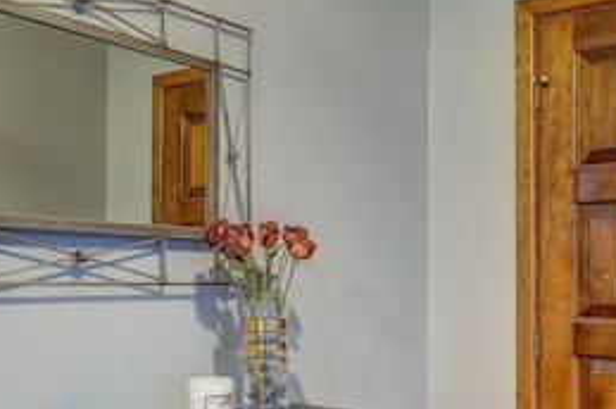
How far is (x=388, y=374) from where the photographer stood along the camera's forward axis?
2393 mm

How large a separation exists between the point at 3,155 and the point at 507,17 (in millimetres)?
1620

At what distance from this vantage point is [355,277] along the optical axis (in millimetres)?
2304

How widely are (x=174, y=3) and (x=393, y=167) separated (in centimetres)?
89

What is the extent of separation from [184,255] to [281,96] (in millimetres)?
537

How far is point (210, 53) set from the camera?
1942mm

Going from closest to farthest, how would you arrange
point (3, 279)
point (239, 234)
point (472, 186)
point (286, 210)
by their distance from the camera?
point (3, 279) < point (239, 234) < point (286, 210) < point (472, 186)

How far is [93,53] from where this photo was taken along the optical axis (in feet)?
5.48

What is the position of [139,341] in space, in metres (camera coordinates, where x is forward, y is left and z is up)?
(1.71, 0.35, -0.29)

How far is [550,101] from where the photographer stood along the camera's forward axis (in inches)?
94.1

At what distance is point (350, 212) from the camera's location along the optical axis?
7.57ft

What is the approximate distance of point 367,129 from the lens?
94.4 inches

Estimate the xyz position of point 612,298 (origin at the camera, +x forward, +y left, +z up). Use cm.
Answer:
(222, -88, -27)

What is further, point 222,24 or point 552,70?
point 552,70

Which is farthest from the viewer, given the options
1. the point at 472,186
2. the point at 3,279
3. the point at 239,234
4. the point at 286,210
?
the point at 472,186

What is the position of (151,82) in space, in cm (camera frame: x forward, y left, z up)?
(178, 33, 25)

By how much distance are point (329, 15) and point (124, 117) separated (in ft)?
2.67

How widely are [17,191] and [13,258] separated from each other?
0.40ft

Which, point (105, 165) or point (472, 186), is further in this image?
point (472, 186)

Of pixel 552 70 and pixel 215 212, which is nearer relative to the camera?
pixel 215 212

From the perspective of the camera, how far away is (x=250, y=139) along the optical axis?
2.01 meters

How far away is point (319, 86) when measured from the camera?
2248 millimetres

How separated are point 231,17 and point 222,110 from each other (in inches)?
9.3
